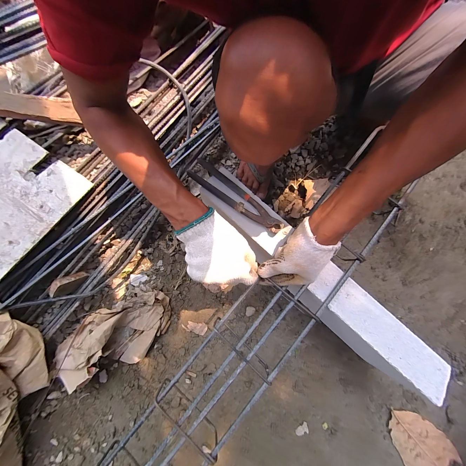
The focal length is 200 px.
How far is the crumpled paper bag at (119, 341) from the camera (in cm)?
51.9
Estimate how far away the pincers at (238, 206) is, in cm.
40.8
